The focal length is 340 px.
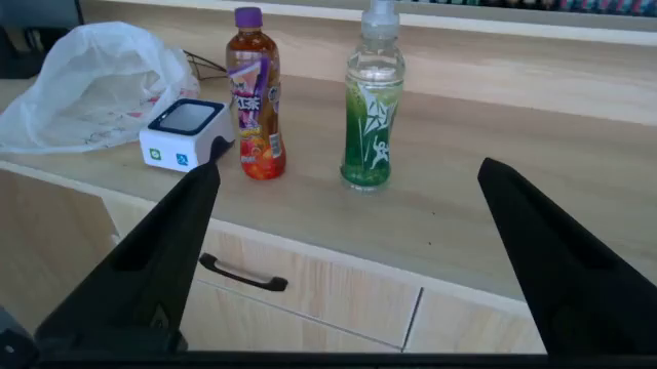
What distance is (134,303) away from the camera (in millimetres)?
66

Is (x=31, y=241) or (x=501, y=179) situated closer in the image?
(x=501, y=179)

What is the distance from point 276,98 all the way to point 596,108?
614 millimetres

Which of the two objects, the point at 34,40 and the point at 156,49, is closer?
the point at 156,49

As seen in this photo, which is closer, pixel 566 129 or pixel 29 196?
pixel 566 129

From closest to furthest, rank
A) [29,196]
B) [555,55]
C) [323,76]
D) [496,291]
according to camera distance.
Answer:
[496,291] → [555,55] → [323,76] → [29,196]

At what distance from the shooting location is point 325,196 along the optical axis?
0.457 metres

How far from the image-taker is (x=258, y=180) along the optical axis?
1.596 feet

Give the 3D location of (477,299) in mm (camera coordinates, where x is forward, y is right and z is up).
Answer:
(347, 158, -121)

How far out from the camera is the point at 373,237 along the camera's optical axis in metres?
0.396

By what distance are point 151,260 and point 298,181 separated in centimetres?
40.8

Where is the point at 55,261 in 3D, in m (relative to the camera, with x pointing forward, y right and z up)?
(1.236, -0.993, -0.291)

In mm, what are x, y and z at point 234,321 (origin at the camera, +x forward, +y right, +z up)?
(555, -150, -229)

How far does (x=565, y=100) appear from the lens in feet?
2.112

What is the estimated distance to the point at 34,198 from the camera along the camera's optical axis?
112.1 centimetres

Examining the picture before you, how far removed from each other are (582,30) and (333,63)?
466 millimetres

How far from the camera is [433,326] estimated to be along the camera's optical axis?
1.290 feet

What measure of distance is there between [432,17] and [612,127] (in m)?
0.393

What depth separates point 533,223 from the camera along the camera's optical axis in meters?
0.090

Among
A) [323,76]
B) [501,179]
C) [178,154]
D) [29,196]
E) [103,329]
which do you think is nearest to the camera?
[103,329]

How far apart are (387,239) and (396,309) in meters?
0.084

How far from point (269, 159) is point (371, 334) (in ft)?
0.891

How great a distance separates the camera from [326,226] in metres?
0.411
